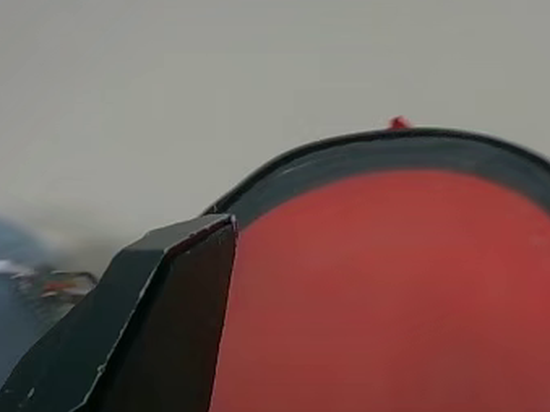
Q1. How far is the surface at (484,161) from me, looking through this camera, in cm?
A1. The depth is 22.9 centimetres.

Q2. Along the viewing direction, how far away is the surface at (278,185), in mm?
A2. Around 249 millimetres.

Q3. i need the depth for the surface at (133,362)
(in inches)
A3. It's roughly 2.7 inches from the lens.

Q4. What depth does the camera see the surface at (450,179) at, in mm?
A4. The depth is 229 millimetres.

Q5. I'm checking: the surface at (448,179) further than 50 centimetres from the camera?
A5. no

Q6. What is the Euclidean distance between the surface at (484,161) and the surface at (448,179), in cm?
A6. That's roughly 1.5 centimetres.

